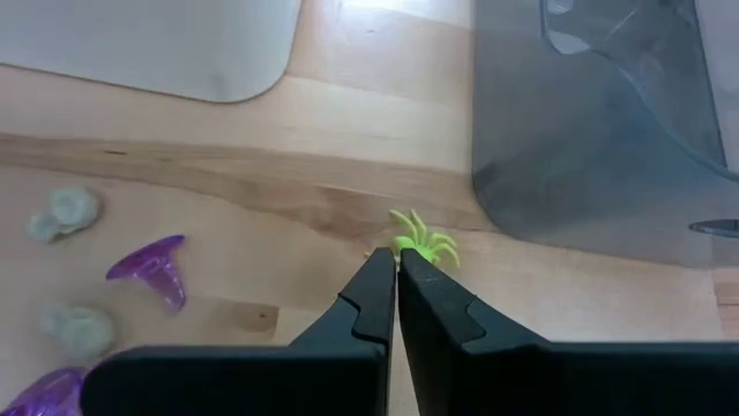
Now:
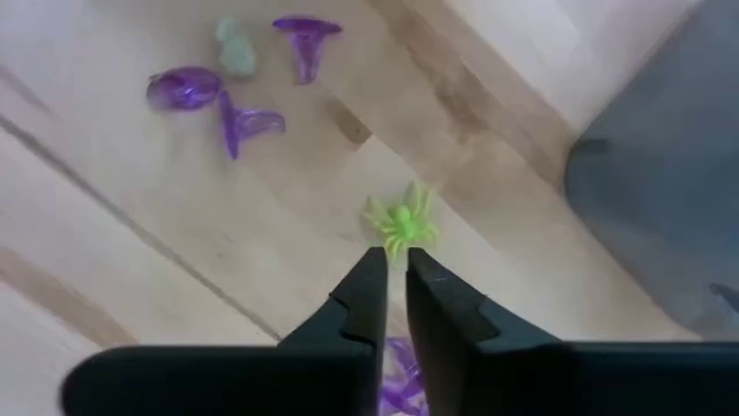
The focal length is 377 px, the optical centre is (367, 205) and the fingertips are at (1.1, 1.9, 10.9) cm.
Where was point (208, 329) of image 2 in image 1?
out of view
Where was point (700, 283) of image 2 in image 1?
[680, 230]
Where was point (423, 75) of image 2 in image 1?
[291, 220]
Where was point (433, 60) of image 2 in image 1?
[291, 202]
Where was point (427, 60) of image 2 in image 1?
[285, 205]
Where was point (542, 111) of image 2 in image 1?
[423, 177]
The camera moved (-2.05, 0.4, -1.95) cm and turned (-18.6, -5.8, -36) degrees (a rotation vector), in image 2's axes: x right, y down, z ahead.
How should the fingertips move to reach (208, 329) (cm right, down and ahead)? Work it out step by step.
Match in image 1: out of view, so can't triangulate
Depth by eye ≈ 14.7 cm
Right of the camera = (x − centre x) × depth ÷ focal length = (208 − 367) × 14.7 ÷ 377 = -6.2 cm
Down from the camera = (y − centre y) × depth ÷ focal length = (329 − 205) × 14.7 ÷ 377 = 4.8 cm
Offset = (right, down, depth) − fingertips = (-6.2, 4.8, 14.7) − (1.1, 1.9, 10.9) = (-7.3, 2.9, 3.8) cm
Between the fingers? no
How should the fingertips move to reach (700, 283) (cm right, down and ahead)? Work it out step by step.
Match in image 1: (680, 230)
Lens distortion: small
Without the rotation = (680, 230) rotated by (18.6, 5.8, 36) degrees = (687, 312)
Shift in y = 312 − 283 = 29 px
Pixels from centre = 312 − 205 = 107 px
Depth = (focal length × move down − pixels from centre × move ahead) ÷ shift = (377 × 0.4 − 107 × (-1.95)) ÷ 29 = (150.8 − (-208.65)) ÷ 29 = 359.45 ÷ 29 = 12.4 cm
Right of the camera ≈ 11.1 cm
Down from the camera ≈ 2.6 cm
Offset = (right, down, depth) − fingertips = (11.1, 2.6, 12.4) − (1.1, 1.9, 10.9) = (10.0, 0.7, 1.5) cm
Between the fingers? no
